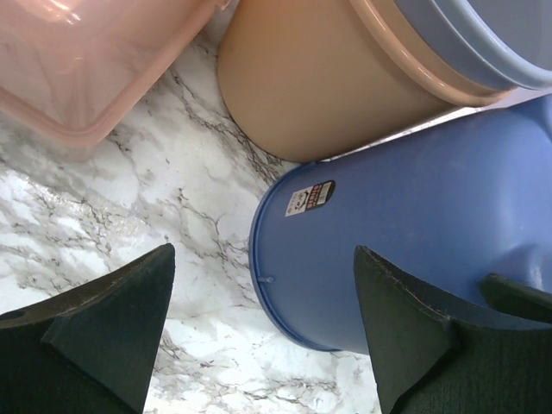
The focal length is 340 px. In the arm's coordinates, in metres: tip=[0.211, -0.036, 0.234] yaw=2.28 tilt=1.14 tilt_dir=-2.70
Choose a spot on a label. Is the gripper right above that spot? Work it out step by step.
Label: pixel (310, 197)
Where the gripper would land: (163, 267)
Gap right in the image: about 0.113 m
Gap up in the image: about 0.066 m
Image right, in the arm's axes = (cos(yaw), sin(yaw)) = (cos(2.28), sin(2.28)) = (-0.651, 0.759)
Image up, in the arm's axes = (-sin(yaw), cos(yaw)) = (-0.759, -0.651)
Move = gap right * image right + gap up * image up = 0.113 * (-0.651, 0.759) + 0.066 * (-0.759, -0.651) = (-0.124, 0.043) m
New position = tip + move = (0.211, -0.036) + (-0.124, 0.043) = (0.087, 0.007) m
Length of the move = sqrt((-0.124)^2 + 0.043^2) = 0.131 m
Lined up (within 0.02 m)? 0.131 >= 0.02, so no
